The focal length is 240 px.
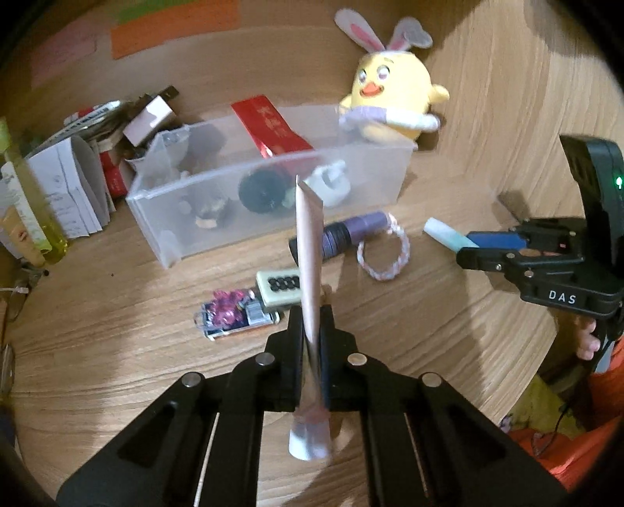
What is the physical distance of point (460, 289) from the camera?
180 millimetres

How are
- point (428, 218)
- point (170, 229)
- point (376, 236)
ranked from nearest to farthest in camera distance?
point (170, 229), point (376, 236), point (428, 218)

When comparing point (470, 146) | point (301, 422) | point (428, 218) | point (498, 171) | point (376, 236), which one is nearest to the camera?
point (301, 422)

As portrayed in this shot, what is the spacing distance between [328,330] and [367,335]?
73mm

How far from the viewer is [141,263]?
0.192 metres

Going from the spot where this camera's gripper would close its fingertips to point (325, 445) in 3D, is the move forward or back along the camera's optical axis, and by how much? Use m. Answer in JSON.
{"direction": "back", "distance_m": 0.044}

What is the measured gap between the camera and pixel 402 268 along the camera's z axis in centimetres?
19.6

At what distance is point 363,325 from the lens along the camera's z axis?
0.526ft

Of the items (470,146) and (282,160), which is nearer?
(282,160)

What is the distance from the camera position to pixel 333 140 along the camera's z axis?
343 millimetres

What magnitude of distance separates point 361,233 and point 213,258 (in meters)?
0.129

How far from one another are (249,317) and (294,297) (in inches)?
1.33

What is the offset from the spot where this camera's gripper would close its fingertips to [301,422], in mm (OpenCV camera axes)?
(-4, 45, -39)

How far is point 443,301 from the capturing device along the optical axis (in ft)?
0.565

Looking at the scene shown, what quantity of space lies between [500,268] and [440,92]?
0.893ft

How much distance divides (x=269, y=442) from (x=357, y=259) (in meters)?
0.153

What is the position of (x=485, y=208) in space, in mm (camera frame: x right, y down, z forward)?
(249, -63, 274)

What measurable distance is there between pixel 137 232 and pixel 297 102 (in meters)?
0.348

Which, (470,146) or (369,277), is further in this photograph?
(470,146)

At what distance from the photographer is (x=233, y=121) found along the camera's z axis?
0.858 ft

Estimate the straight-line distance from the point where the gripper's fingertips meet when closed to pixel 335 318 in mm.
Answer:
40

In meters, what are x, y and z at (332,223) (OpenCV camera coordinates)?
(0.017, -0.023, 0.192)

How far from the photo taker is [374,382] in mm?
64

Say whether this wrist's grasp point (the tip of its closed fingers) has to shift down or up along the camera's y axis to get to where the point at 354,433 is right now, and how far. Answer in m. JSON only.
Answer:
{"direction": "down", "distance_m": 0.071}

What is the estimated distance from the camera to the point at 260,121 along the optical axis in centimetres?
25.8

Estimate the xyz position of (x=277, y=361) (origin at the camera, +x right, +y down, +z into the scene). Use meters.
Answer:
(-0.012, 0.039, 0.077)

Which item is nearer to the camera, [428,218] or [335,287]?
[335,287]
